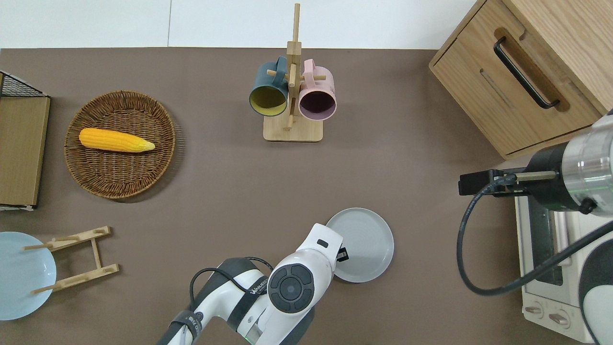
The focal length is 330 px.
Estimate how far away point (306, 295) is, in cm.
48.0
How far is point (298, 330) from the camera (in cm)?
51.7
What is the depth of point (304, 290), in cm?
48.1
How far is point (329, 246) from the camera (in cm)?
62.5
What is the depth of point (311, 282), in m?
0.486
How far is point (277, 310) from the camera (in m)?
0.482
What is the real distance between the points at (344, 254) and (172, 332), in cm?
38.5
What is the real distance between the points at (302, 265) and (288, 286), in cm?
3.6
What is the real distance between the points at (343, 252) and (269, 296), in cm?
27.8
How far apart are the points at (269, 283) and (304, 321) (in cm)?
9.1
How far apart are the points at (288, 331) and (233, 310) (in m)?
0.092
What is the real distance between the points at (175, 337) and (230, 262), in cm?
14.1
